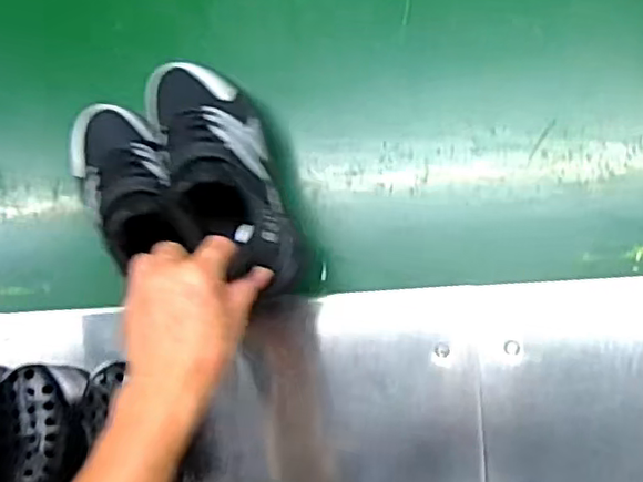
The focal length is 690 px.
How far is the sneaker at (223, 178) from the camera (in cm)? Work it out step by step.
Edges: (192, 62), (265, 294)
Physical span across the line of sight ≈ 19.8 cm
Span in the image = √((265 − 192)² + (294 − 62)²) = 243 px
Distance from the camera = focal length × physical span ÷ span in the image = 690 × 19.8 ÷ 243 = 56.2 cm
